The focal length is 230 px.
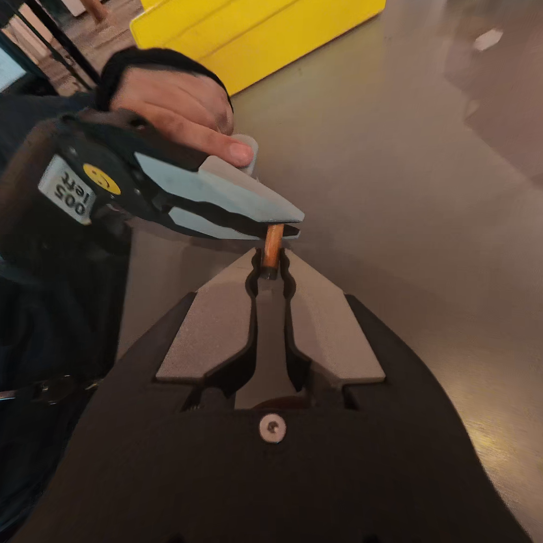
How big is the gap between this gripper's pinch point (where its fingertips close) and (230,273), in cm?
5.1

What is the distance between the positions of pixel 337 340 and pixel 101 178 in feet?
0.62

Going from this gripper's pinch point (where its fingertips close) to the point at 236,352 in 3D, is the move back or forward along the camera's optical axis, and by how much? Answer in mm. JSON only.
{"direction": "back", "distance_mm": 83}

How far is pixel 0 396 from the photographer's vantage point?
0.755 ft

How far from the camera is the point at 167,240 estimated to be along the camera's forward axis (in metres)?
0.24

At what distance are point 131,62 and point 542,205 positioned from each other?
0.966 feet

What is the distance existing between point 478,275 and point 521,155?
10.1 cm

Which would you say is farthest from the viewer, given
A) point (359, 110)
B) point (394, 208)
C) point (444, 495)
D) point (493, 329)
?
point (359, 110)

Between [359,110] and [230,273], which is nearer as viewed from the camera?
[230,273]

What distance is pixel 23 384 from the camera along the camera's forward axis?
247 millimetres

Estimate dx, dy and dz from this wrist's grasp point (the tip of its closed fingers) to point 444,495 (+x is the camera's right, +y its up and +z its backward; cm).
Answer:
(3.2, -5.4, 11.2)

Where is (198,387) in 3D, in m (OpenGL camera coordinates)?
(-0.020, -0.032, -0.062)

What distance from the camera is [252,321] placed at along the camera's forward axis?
3.22 inches

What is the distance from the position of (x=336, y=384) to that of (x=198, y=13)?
35.1 centimetres

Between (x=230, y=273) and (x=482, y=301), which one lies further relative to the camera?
(x=482, y=301)

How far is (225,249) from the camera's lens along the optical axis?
0.705 feet

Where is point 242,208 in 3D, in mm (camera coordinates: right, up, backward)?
(-17, 37, -134)

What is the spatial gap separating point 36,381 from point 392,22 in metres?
0.57

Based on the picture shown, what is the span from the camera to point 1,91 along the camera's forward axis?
1.519 feet

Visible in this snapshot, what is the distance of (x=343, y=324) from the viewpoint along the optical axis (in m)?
0.08

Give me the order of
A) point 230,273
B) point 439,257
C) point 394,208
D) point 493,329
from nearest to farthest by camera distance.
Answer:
point 230,273, point 493,329, point 439,257, point 394,208

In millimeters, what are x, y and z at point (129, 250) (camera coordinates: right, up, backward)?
(-160, 24, -256)

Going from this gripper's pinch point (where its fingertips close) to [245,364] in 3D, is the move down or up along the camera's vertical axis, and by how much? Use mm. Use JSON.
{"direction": "down", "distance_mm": 43}

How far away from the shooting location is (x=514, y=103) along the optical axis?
182 millimetres

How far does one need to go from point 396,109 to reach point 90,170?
26.4cm

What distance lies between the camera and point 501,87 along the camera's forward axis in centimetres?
19.1

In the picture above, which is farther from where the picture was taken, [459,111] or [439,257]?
[459,111]
